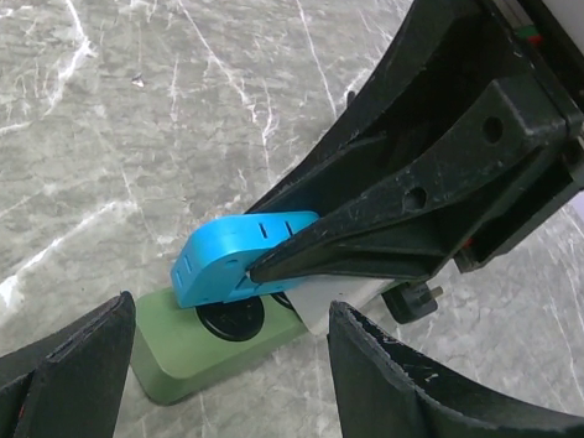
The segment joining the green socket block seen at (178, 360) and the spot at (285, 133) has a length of 0.25 metres.
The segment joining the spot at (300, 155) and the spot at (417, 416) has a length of 0.34 metres.
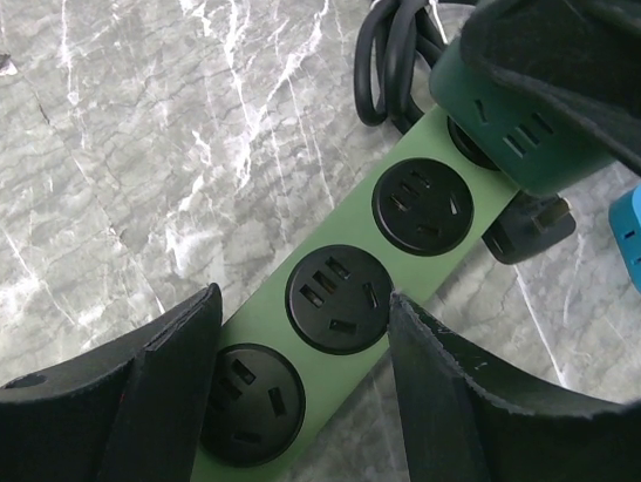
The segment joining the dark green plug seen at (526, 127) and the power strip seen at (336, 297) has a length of 0.08 metres.
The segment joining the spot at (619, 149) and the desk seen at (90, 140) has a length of 0.20 metres.
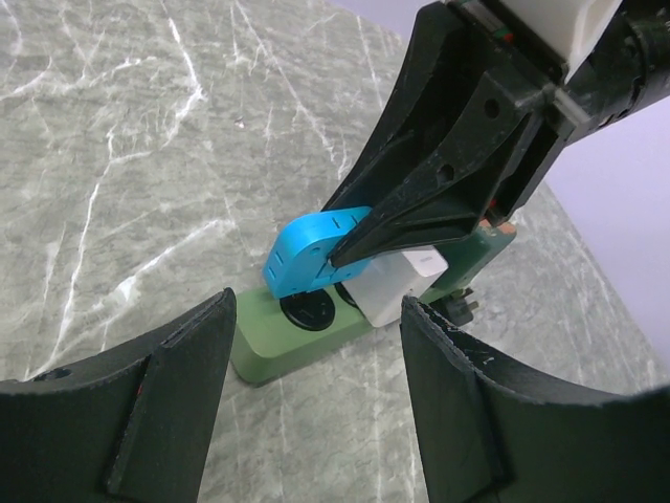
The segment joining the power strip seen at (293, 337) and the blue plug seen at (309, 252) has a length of 0.06 metres.
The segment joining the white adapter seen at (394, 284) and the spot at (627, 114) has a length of 0.14 metres.
